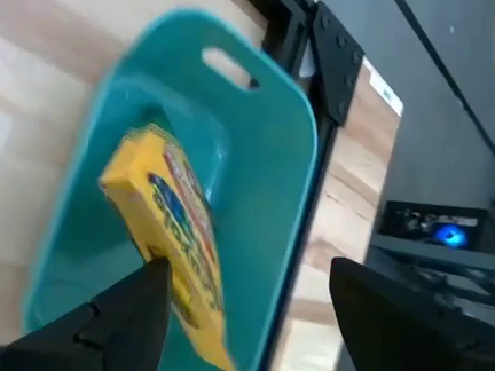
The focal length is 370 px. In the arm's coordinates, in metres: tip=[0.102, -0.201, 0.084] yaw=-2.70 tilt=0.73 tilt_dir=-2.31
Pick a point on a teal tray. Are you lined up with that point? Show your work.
Teal tray: pixel (243, 129)
Spot straight below the gripper: (112, 230)
Gap right in the picture: about 0.065 m
Gap up in the picture: about 0.051 m
Picture right, in the arm's axes = (cos(yaw), sin(yaw)) = (cos(-2.70), sin(-2.70)) = (-0.904, -0.427)
Picture up, in the arm's axes = (-sin(yaw), cos(yaw)) = (0.427, -0.904)
Move = gap right * picture right + gap up * picture up = 0.065 * (-0.904, -0.427) + 0.051 * (0.427, -0.904) = (-0.037, -0.074) m
Target = tip + move = (0.102, -0.201) + (-0.037, -0.074) = (0.065, -0.275) m
Length of the move = sqrt((-0.037)^2 + (-0.074)^2) = 0.083 m
Lined up (within 0.02 m)? 0.083 >= 0.02, so no
